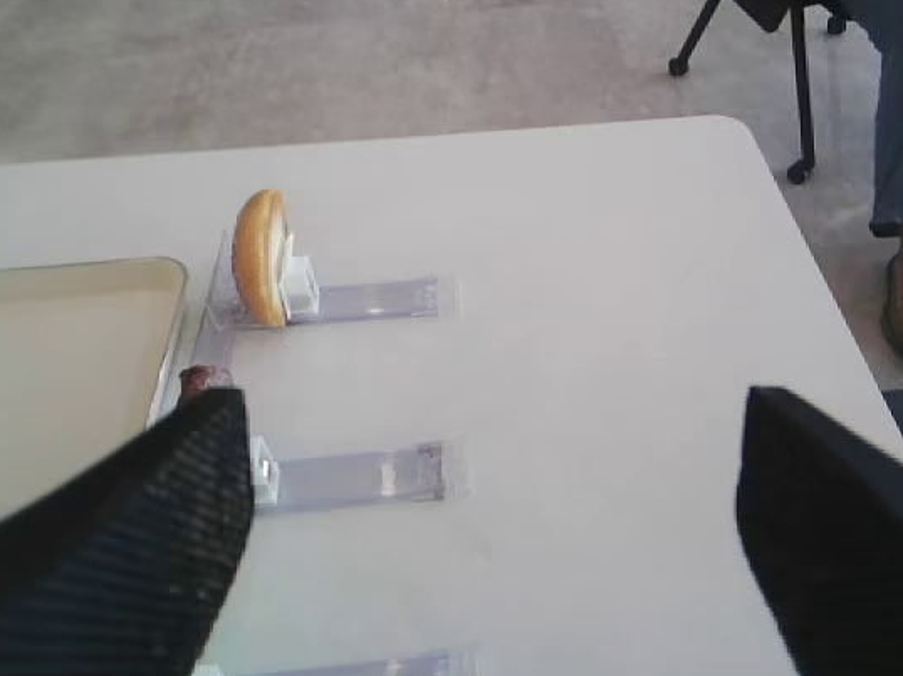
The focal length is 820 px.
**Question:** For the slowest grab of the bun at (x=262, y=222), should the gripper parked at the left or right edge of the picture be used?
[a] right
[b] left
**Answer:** [a]

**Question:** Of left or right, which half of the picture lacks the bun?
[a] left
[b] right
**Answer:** [b]

